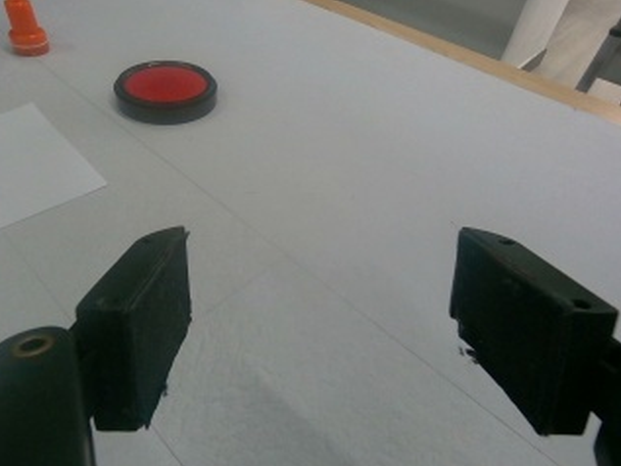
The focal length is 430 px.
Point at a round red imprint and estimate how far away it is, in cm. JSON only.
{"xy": [157, 83], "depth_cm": 29.2}
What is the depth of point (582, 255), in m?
0.223
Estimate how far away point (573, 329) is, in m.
0.066
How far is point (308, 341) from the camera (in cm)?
17.3
